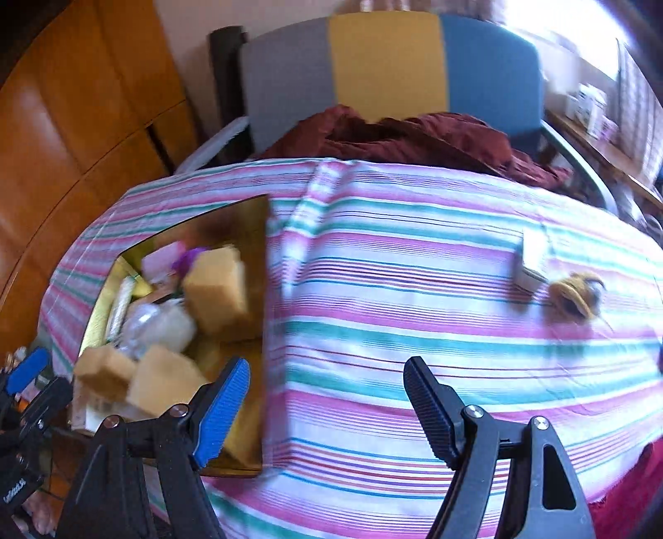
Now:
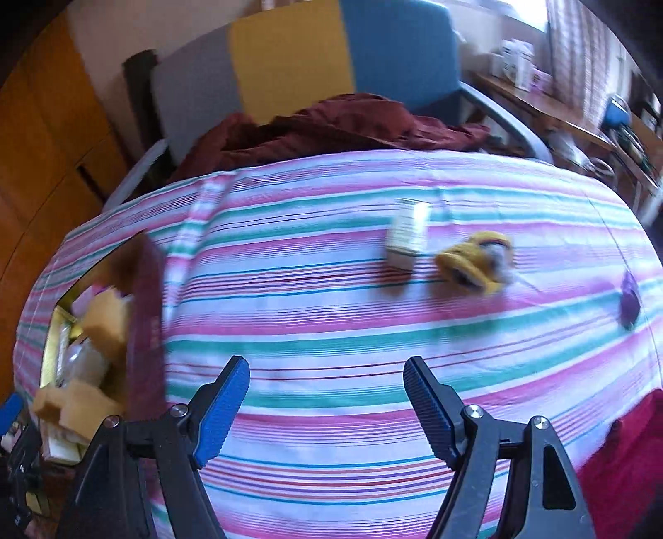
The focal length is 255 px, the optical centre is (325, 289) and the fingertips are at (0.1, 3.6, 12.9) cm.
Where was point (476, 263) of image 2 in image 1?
[582, 295]
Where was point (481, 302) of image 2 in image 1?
[577, 329]
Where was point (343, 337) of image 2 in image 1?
[483, 342]
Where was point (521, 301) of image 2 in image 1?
[600, 334]
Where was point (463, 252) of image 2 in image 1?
[573, 285]
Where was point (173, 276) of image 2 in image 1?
[292, 252]
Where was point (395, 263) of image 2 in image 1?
[521, 284]
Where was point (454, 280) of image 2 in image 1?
[562, 307]
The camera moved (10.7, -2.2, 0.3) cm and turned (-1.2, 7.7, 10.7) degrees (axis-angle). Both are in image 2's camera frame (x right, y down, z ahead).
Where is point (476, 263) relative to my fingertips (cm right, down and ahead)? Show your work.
Match in image 1: (582, 295)
Lens distortion: too large to triangulate
Depth ≈ 18.3 cm
Right of the camera ≈ 12.4 cm
Down from the camera ≈ -2.2 cm
From the fingertips = (right, down, depth) - fingertips = (12.4, -2.2, 18.3) - (0.1, 3.6, 12.9) = (12.3, -5.8, 5.4) cm
Would the fingertips close on that exact spot? no
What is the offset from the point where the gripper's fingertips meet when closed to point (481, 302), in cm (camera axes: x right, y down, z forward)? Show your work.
Match in image 1: (577, 329)
Lens distortion: too large to triangulate
Depth ≈ 20.4 cm
Right of the camera ≈ 14.4 cm
Down from the camera ≈ 1.2 cm
From the fingertips = (right, down, depth) - fingertips = (14.4, 1.2, 20.4) - (0.1, 3.6, 12.9) = (14.3, -2.4, 7.5) cm
Would the fingertips close on that exact spot? no
